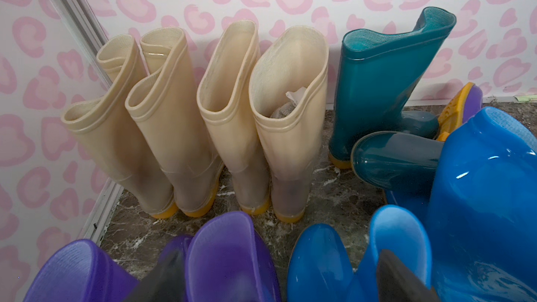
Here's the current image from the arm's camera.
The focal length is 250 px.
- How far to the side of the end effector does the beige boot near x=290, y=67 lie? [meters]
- 0.017 m right.
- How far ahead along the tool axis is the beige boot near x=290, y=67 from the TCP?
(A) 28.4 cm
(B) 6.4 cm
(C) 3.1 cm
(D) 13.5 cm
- (A)
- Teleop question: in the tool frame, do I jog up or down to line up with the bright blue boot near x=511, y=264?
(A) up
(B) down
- (B)
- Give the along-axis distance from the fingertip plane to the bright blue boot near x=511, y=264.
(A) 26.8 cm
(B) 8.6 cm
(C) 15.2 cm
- (B)
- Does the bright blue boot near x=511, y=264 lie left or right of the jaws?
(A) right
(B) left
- (A)
